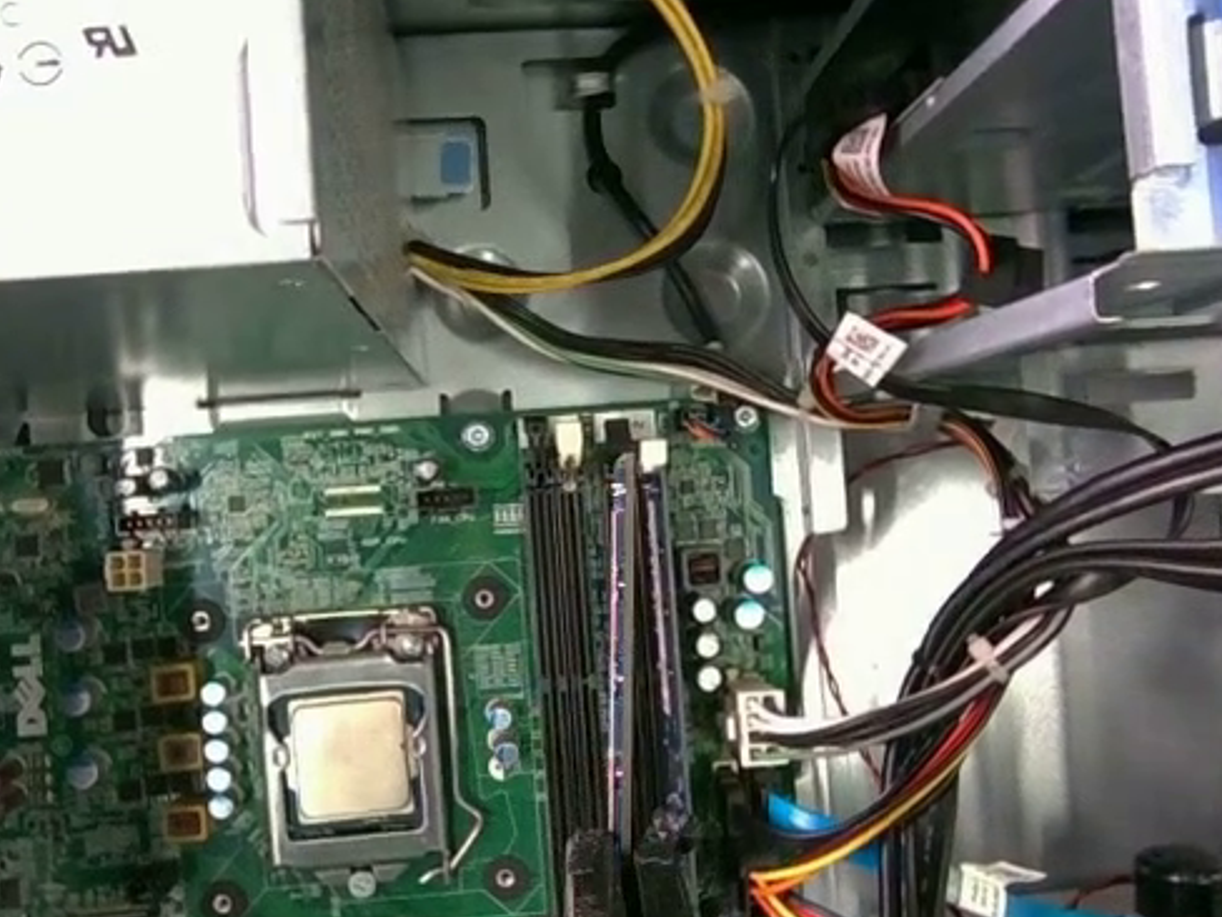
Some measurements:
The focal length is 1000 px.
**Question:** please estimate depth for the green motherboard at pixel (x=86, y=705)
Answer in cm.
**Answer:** ~25 centimeters

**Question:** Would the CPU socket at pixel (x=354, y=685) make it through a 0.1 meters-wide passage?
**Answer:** Yes

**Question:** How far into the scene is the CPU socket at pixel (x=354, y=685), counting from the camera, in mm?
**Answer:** ~259 millimeters

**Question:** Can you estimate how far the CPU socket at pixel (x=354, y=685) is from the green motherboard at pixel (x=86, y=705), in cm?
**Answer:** ~7 centimeters

